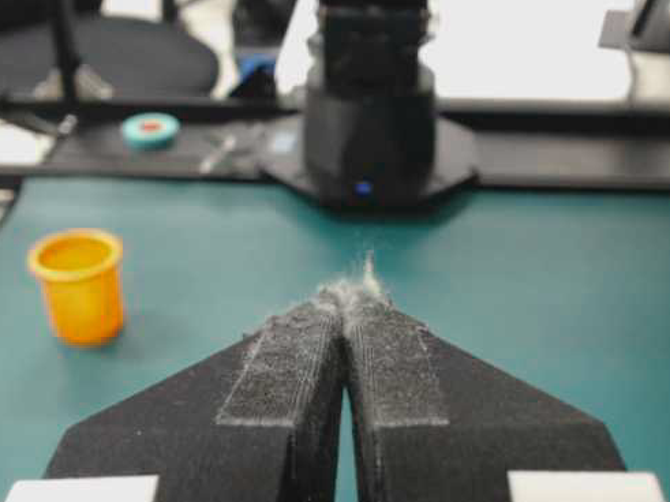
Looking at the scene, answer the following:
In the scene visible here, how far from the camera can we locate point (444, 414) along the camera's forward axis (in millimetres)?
93

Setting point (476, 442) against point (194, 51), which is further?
point (194, 51)

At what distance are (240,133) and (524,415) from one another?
2.722ft

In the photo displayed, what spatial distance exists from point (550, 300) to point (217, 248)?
26.4 centimetres

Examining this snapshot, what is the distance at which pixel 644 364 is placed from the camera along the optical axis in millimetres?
585

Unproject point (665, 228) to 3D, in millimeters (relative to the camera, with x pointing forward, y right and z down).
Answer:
(756, 284, -19)

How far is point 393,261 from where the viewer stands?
699 mm

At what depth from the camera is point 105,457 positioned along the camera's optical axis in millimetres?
82

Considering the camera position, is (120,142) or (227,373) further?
(120,142)

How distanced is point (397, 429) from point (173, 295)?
1.887 feet

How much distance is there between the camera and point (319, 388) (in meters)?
0.114

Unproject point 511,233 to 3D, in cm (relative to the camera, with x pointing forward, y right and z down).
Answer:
(74.1, 14.7, -1.4)

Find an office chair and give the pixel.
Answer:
(92,59)

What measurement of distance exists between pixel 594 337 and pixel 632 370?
40 millimetres

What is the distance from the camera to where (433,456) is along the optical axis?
8.3 centimetres

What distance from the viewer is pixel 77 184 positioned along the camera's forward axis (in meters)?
0.812

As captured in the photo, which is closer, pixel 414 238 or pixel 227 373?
pixel 227 373

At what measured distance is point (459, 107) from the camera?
941mm
